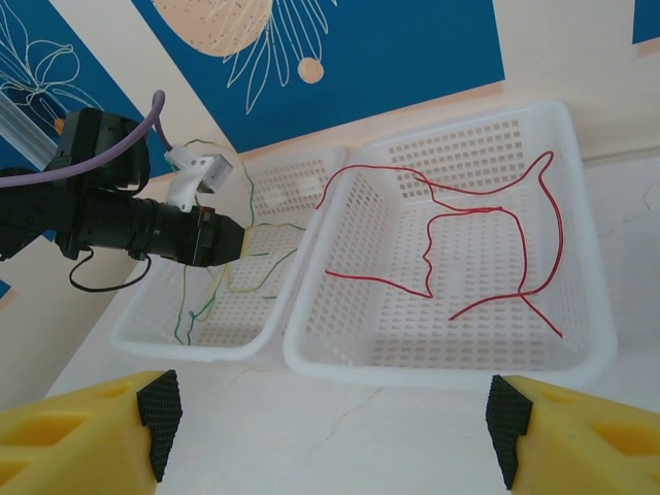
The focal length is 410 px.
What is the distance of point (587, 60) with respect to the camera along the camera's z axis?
44.3 centimetres

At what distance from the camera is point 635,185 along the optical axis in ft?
1.49

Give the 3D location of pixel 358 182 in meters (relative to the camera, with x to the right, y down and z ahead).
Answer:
(0.041, -0.087, 0.542)

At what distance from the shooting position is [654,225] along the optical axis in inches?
16.26

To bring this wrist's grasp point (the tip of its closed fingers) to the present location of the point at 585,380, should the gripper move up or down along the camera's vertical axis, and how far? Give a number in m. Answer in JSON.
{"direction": "down", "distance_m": 0.050}

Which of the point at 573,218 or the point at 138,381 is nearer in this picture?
the point at 138,381

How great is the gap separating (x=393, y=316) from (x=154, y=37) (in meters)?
0.49

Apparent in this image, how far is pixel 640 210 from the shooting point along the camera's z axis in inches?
16.93

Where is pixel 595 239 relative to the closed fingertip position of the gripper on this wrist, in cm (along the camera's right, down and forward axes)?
(20.9, -4.0, 22.2)

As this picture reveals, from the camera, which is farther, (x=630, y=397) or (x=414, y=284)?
(x=414, y=284)

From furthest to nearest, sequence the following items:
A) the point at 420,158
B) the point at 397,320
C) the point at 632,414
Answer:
the point at 420,158 > the point at 397,320 > the point at 632,414

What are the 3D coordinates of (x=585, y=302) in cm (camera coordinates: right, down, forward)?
(18.8, 4.0, 29.3)

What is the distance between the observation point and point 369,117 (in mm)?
565

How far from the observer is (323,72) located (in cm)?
53.3

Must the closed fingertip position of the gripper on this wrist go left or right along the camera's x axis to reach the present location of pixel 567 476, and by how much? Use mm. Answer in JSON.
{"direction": "right", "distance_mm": 37}

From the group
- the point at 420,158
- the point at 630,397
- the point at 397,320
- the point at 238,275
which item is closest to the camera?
the point at 630,397

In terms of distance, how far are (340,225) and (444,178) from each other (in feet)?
0.56

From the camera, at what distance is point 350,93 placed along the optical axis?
54.5cm

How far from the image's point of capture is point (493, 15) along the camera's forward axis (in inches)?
17.10

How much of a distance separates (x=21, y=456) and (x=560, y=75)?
1.833 ft

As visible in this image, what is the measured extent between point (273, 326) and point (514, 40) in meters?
0.41

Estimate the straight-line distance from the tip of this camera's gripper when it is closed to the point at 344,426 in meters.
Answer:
0.35

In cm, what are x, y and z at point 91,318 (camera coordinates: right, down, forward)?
(-49.4, 14.7, 83.9)

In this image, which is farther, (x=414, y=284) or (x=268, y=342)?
(x=414, y=284)

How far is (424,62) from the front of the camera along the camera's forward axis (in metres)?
0.49

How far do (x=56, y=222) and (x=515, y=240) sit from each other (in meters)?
0.46

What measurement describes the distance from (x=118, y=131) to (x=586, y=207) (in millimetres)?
420
